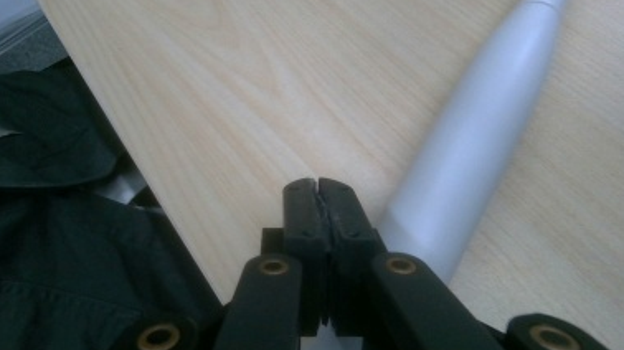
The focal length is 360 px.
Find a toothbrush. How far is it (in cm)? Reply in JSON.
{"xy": [438, 202], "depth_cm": 9.3}
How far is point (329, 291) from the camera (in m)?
0.079
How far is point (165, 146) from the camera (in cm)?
14.7
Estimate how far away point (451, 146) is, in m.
0.119
